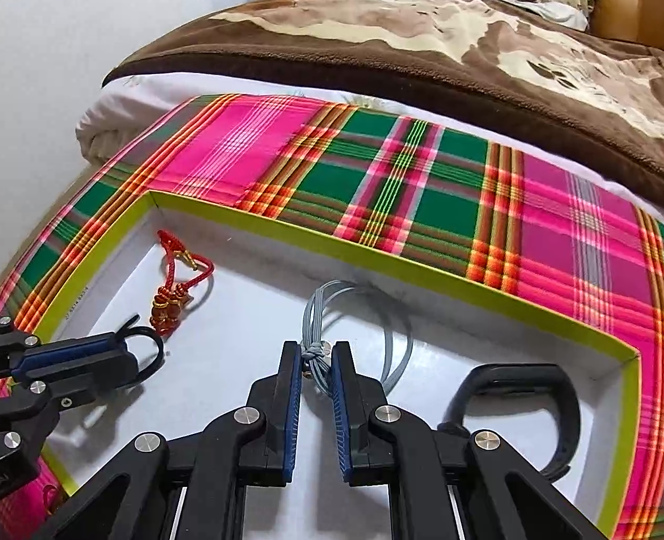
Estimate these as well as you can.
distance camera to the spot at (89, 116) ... 19 inches
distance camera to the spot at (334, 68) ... 14 inches
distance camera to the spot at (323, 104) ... 10 inches
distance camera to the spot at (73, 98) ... 33 inches
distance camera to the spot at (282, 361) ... 4 inches
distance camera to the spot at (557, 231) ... 7 inches
